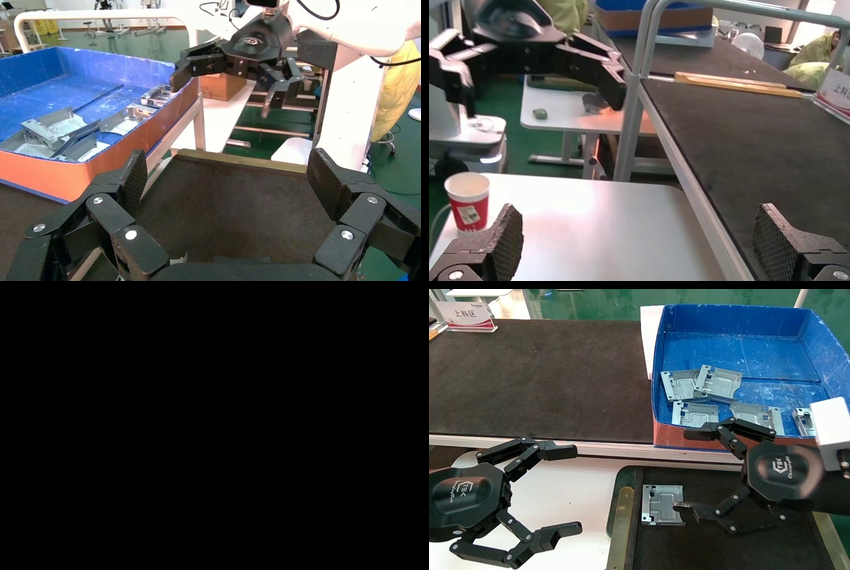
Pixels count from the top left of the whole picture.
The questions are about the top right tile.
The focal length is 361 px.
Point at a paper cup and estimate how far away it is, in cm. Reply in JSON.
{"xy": [468, 202], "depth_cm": 66.0}
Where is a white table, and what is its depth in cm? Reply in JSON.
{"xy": [607, 264], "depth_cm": 72.1}
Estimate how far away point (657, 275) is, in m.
0.715
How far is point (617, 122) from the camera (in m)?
1.357
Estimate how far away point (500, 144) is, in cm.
208.7
